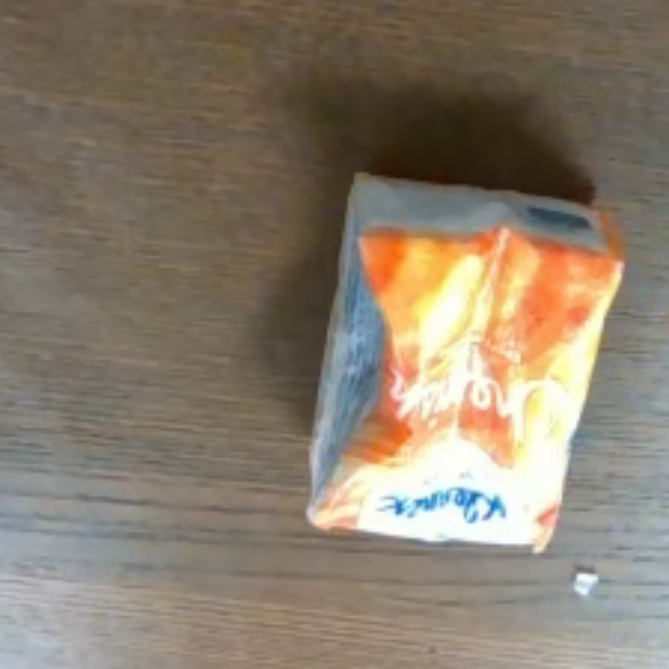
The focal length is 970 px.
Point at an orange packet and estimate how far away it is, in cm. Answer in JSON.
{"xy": [483, 272], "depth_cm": 17.5}
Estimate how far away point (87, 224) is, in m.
0.204
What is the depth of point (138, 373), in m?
0.220
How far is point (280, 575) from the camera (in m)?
0.245
